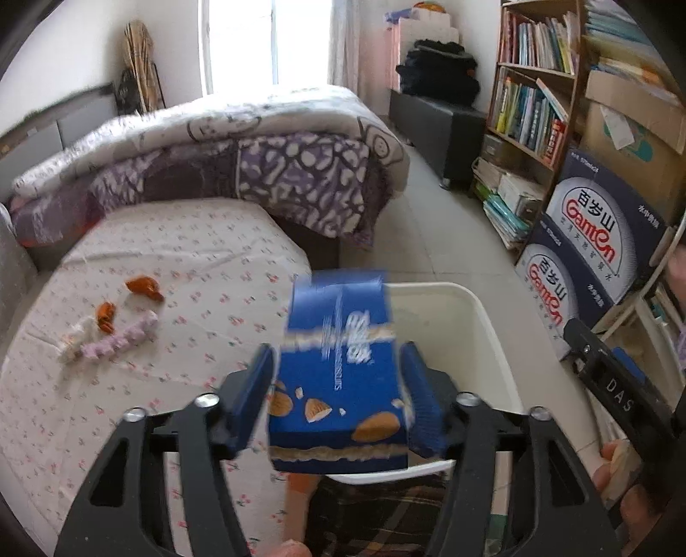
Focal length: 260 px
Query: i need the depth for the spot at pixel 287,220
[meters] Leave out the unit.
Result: 0.601
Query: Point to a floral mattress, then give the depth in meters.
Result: 193,256, 0.362m
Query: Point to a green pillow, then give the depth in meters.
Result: not in frame
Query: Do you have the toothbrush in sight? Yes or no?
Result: no
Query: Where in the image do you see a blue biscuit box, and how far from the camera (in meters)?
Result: 338,377, 0.100m
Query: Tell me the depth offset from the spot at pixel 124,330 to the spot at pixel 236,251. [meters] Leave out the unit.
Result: 0.103
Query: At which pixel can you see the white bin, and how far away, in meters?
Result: 492,342, 0.274m
